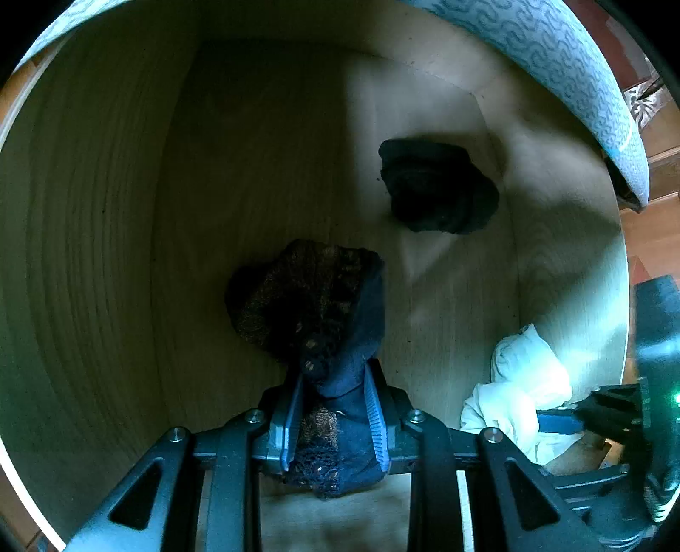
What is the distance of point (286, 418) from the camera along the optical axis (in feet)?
0.246

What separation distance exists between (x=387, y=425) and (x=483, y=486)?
1.45 inches

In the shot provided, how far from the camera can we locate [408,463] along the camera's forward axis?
0.064 m

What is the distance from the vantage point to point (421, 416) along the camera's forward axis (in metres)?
0.076

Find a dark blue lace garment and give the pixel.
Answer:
(336, 382)

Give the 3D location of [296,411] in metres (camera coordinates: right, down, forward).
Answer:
(-0.013, 0.040, 0.082)

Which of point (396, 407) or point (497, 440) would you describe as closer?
point (497, 440)

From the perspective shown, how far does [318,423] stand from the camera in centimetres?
9.7

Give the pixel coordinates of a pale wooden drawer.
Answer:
(106,255)

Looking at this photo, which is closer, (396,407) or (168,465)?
(168,465)

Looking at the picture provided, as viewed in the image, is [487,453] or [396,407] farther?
[396,407]

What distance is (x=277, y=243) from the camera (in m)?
0.146

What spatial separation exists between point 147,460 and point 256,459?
3.4 centimetres

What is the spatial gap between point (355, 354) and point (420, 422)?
0.130 ft

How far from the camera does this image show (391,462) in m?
0.064

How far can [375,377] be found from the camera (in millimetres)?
99

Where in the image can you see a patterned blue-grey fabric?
[553, 55]

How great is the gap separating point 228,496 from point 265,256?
0.122 metres

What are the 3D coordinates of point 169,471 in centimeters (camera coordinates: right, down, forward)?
(-4.5, 4.7, 4.8)

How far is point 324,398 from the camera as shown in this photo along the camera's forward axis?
0.100 metres
